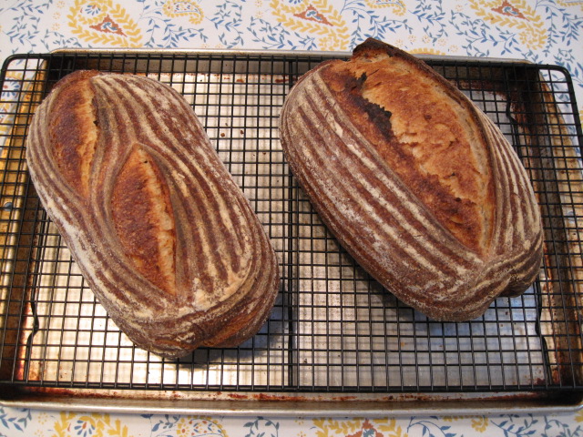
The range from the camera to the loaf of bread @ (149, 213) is 0.447 metres.
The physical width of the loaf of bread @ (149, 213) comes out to 0.129 metres.
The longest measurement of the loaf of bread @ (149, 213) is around 0.235 metres.
